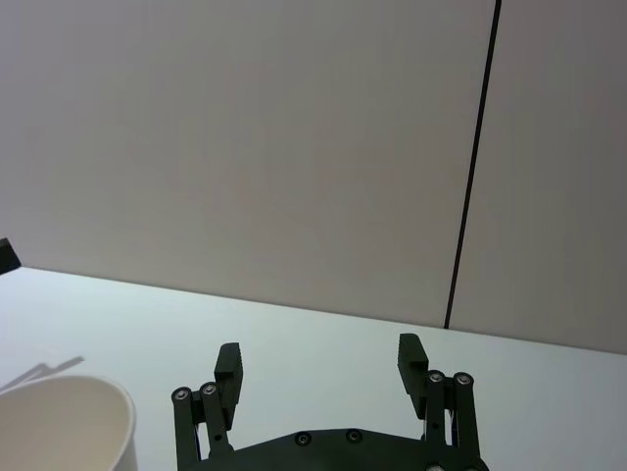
(1) How far is pixel (613, 257) from me, looking through this camera?
A. 0.153 m
B. 0.072 m
C. 0.033 m
D. 0.329 m
Solution: D
(2) How much further from the camera does pixel (316, 237) appear to be than pixel (373, 23)?
A. 0.099 m
B. 0.047 m
C. 0.206 m
D. 0.023 m
Solution: A
(3) How distant is pixel (373, 23) from pixel (316, 237)?
A. 0.602 m
B. 0.201 m
C. 1.040 m
D. 0.348 m
Solution: B
